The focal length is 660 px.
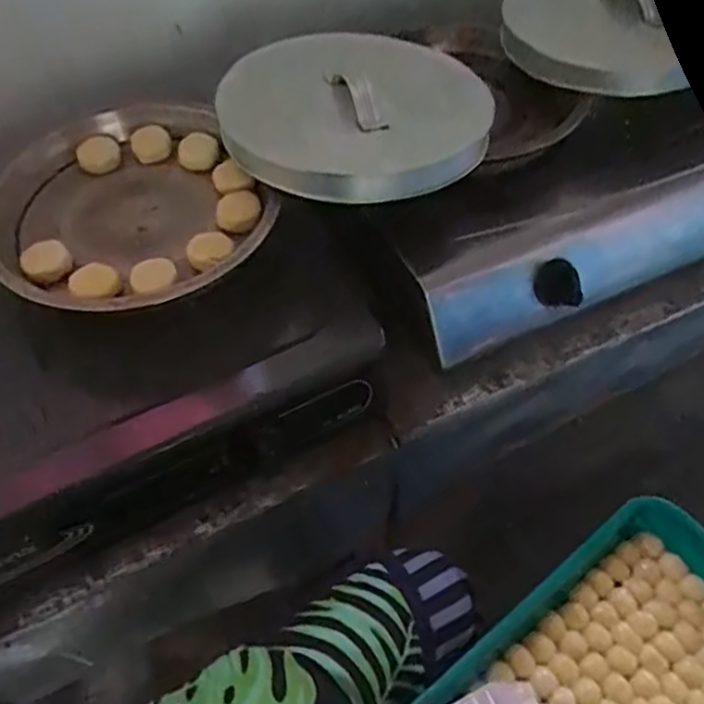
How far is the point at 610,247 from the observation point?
26.62 inches

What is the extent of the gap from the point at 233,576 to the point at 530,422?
0.374 meters

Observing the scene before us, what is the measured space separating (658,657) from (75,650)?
500 millimetres

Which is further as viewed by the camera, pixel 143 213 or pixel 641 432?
pixel 641 432

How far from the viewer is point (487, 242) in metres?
0.626

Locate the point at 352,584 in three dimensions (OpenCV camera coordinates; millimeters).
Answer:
(0, 176, 501)

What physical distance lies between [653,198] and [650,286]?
9.8 centimetres

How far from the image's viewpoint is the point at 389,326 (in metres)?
0.585

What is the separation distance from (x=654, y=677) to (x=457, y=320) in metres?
0.327

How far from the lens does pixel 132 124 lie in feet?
2.159

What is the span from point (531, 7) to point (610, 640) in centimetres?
59.6

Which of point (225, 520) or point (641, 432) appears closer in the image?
point (225, 520)

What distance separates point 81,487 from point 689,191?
641 millimetres

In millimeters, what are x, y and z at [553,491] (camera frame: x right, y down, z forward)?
(349, 241, 1149)

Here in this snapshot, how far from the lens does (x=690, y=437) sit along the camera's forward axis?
1.084 metres

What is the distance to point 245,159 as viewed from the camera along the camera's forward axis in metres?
0.605

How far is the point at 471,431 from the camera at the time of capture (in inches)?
28.29

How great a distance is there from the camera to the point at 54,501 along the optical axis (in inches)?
19.73

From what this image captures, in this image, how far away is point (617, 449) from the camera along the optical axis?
1123 mm

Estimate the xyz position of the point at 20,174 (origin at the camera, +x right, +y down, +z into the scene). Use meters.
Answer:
(-0.316, -0.169, 0.635)

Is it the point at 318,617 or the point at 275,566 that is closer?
the point at 318,617

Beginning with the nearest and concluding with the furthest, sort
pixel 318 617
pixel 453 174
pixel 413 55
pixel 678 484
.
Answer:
1. pixel 318 617
2. pixel 453 174
3. pixel 413 55
4. pixel 678 484

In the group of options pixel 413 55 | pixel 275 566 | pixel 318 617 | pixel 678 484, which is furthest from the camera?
pixel 678 484
